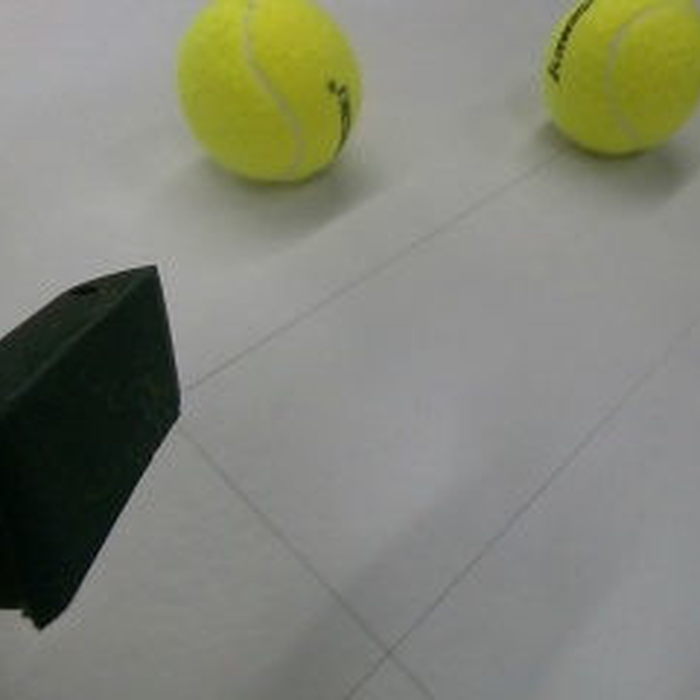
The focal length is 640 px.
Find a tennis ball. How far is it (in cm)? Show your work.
Position in the image: (269, 83)
Endpoints: (179, 90), (360, 90)
Apparent size = 360 - 179 = 181 px
True size: about 6.2 cm
Distance = focal length * true size / apparent size = 640 * 6.2 / 181 = 21.9 cm
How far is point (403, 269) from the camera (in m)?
0.222
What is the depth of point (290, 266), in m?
0.218
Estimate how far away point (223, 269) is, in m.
0.215
